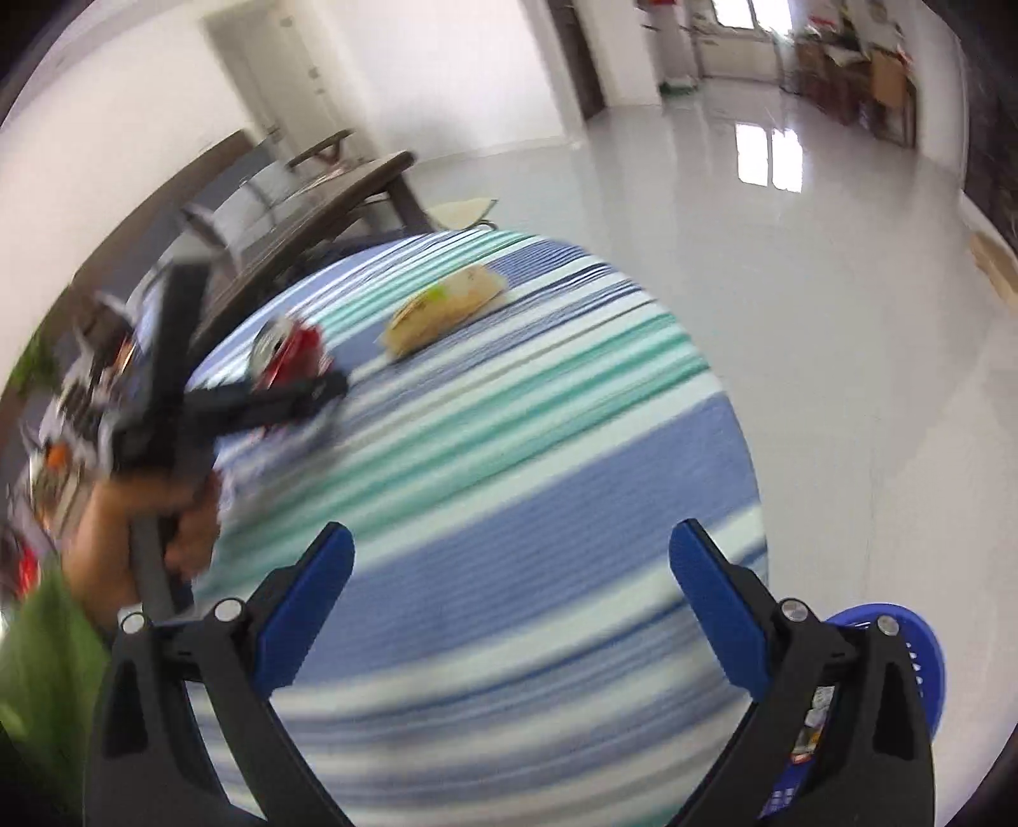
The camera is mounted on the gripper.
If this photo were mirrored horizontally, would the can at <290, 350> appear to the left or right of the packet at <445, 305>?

right

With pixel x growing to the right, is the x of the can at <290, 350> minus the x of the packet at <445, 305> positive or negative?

negative

